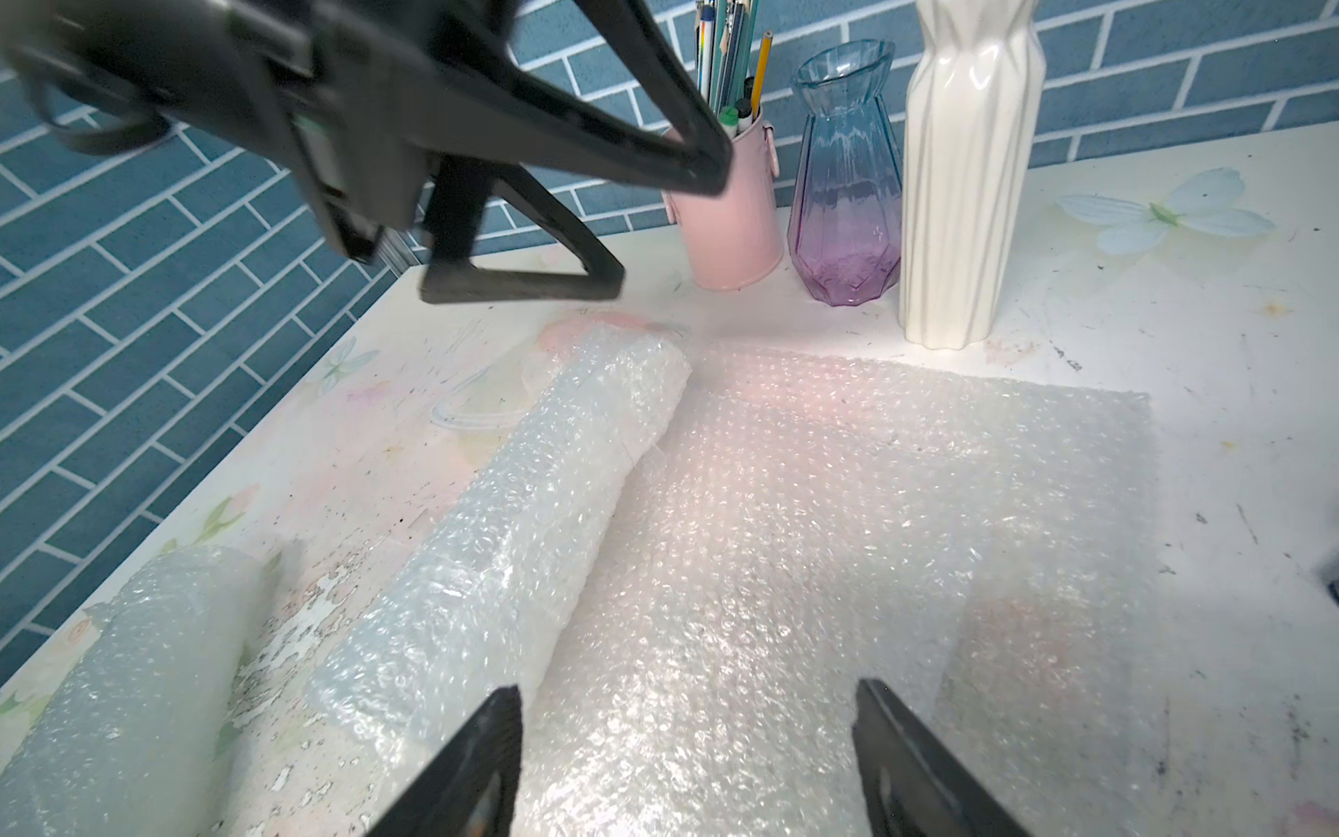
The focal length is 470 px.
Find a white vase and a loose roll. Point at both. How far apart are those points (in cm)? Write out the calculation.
White vase: at (962, 181), depth ≈ 24.4 cm
Loose roll: at (522, 522), depth ≈ 23.4 cm
Gap in the image plane ≈ 27.8 cm
Depth gap = 24.4 − 23.4 = 1.0 cm
Distance = √(gap in the image plane² + depth gap²) = √(27.8² + 1.0²) = 27.8 cm
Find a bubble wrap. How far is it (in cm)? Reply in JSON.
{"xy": [867, 542], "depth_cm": 25.7}
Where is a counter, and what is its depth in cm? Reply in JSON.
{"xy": [1197, 327], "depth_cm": 27.6}
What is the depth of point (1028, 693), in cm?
19.7
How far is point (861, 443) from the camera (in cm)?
29.3
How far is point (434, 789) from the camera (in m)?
0.067
